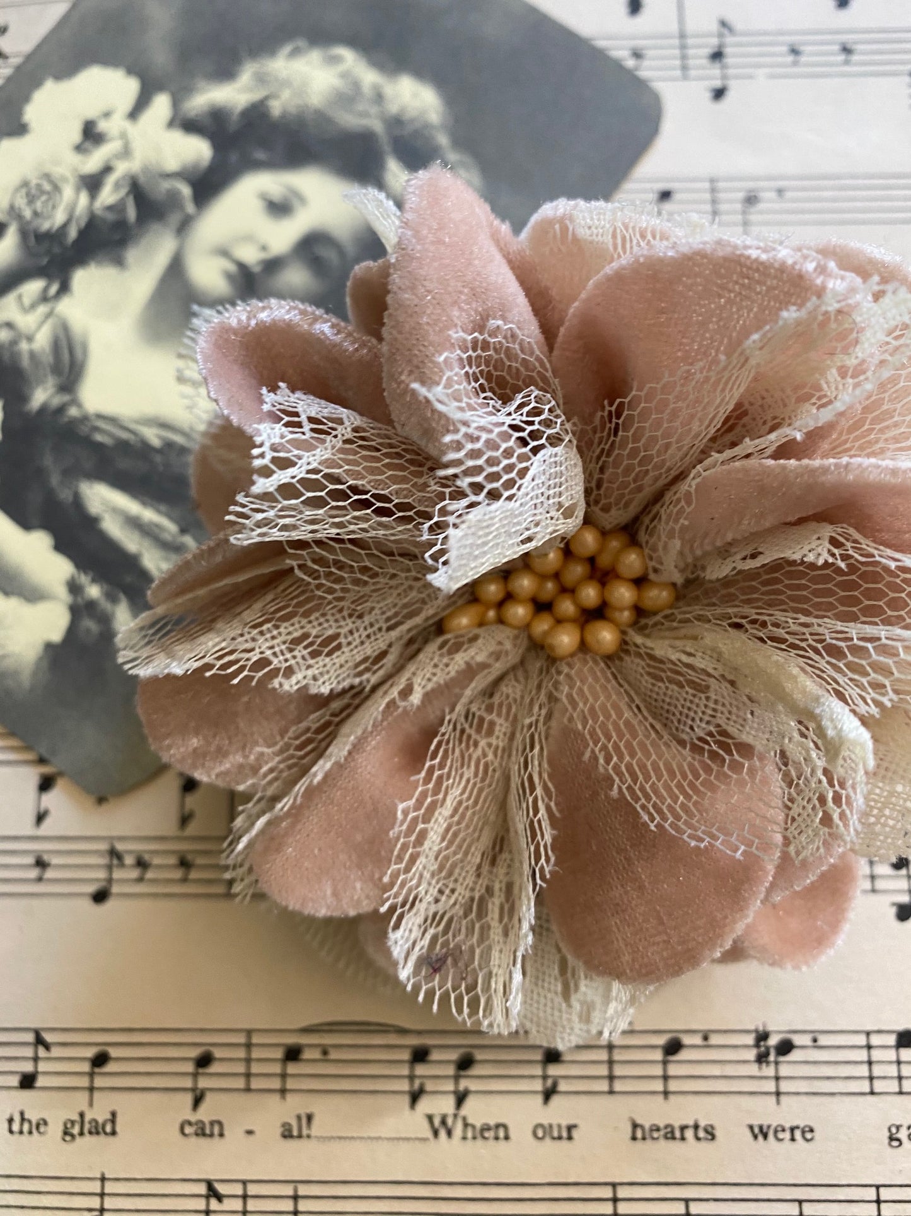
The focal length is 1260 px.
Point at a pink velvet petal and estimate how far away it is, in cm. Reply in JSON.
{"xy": [643, 866], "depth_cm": 12.2}
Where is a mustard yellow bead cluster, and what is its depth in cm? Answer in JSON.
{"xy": [568, 595], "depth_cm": 12.6}
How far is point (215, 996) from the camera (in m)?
0.156
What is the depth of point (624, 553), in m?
0.125
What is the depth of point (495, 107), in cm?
17.5
